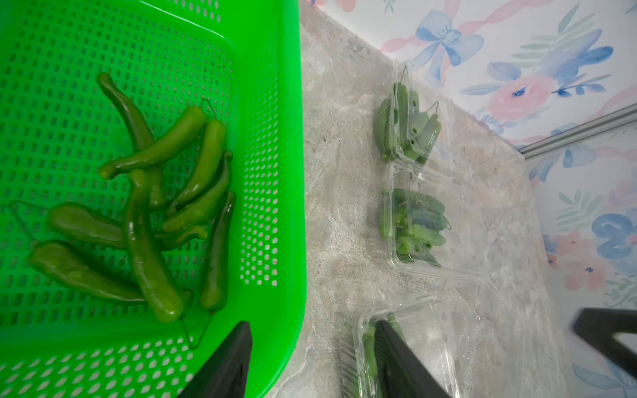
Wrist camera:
Q: what is distance of pixel (320, 304) to the camera
A: 0.252 metres
Q: How far is pixel (384, 160) from where the picture was taken?
A: 0.360 metres
Q: Order pixel (174, 50) and pixel (474, 241) by distance to the camera: which is closest?
A: pixel (174, 50)
